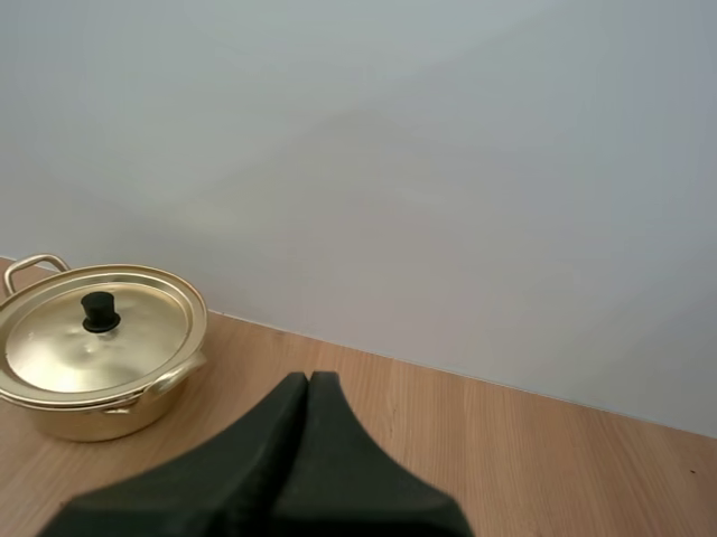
1. What depth does the camera see the spot at (355, 128) at (cm)? A rough figure will do. Answer in JSON.
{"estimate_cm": 36}
2. Camera-to-spot at (649, 197) range (cm)? A rough figure will do. Answer in JSON.
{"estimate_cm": 35}
3. How far is the spot at (143, 437) from where the picture was taken (cm)? A rough figure will do. Answer in JSON.
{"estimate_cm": 36}
4. Estimate how far the spot at (264, 67) lies from the spot at (100, 421) in the physical scene. Measure in cm. A rough figure will do. Answer in JSON.
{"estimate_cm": 30}
